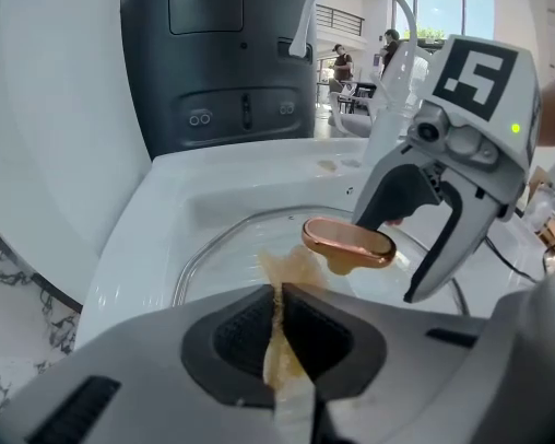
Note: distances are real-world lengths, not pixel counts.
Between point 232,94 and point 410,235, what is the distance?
1.531 ft

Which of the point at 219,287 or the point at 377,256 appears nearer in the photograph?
the point at 377,256

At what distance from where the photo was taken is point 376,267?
0.111 metres

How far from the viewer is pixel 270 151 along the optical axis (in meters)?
0.300

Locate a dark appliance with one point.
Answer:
(217, 31)

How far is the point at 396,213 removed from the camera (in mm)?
160

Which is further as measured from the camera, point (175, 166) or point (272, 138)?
point (272, 138)

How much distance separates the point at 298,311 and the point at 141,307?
5.11 inches

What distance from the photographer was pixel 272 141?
0.996 feet

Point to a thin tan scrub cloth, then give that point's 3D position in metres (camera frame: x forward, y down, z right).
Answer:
(295, 276), at (0.126, 0.042, 0.014)

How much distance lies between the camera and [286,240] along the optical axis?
0.236m

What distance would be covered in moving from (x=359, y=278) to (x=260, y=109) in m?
0.430

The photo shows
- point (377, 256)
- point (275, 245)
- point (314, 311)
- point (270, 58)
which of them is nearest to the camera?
point (314, 311)

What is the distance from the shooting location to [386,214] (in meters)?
0.159

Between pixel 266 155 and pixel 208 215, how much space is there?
6.19 inches

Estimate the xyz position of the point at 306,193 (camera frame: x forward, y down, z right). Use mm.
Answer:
(279, -50, 51)

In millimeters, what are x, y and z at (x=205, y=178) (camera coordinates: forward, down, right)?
(247, -69, -117)

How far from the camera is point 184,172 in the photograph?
249 mm

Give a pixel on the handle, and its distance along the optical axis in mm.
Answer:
[351, 241], 119 mm

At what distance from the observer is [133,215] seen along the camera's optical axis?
165mm
